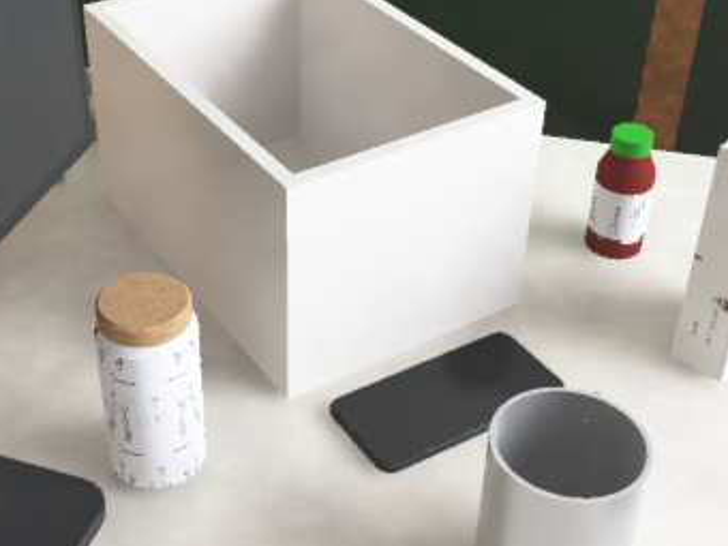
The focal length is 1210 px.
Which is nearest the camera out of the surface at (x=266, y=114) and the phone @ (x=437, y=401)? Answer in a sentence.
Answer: Depth-wise, of the surface at (x=266, y=114) and the phone @ (x=437, y=401), the nearer is the phone @ (x=437, y=401).
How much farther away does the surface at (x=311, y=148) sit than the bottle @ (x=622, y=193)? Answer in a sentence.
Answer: Behind the bottle @ (x=622, y=193), at a greater camera distance, sits the surface at (x=311, y=148), by 5.9 inches.
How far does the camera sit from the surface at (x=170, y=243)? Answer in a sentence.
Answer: The surface at (x=170, y=243) lies at roughly 36.1 inches from the camera.
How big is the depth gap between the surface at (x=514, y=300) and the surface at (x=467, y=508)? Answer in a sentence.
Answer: Relative to the surface at (x=467, y=508), the surface at (x=514, y=300) is further back by 6.3 inches.
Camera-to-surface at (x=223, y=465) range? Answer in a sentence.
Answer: The camera sees the surface at (x=223, y=465) at a depth of 30.3 inches.
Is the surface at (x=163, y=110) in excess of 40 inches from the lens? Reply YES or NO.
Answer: NO
